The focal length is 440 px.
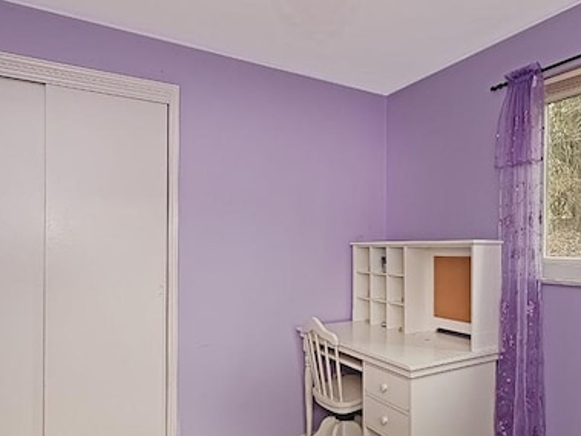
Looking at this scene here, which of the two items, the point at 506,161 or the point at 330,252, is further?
the point at 330,252

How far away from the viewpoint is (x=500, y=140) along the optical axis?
7.41 feet

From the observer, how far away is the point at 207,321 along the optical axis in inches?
99.6

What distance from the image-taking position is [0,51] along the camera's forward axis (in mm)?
2139

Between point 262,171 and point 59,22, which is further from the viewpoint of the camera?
point 262,171

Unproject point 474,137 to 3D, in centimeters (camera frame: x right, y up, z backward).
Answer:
(106, 46, -249)

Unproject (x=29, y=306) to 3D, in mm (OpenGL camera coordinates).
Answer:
(-1236, -427, -2166)

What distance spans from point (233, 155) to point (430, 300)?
1.47m

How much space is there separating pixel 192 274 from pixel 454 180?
64.3 inches

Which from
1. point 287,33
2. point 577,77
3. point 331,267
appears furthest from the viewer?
point 331,267

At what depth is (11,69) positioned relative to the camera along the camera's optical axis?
2.15 m

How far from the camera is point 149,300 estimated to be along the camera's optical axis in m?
2.41

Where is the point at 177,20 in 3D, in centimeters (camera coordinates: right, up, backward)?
(-56, 99, -232)

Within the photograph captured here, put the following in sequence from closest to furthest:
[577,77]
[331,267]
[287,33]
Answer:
1. [577,77]
2. [287,33]
3. [331,267]

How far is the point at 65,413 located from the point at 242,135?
1.74m

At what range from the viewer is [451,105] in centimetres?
267

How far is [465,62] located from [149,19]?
5.77 ft

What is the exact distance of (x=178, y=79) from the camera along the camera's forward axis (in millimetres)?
2536

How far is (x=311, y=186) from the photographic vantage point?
290 cm

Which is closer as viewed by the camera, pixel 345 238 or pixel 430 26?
pixel 430 26

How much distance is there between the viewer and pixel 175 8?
2.21m

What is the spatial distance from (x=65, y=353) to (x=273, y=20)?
1950 mm

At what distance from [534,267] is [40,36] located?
2609 millimetres
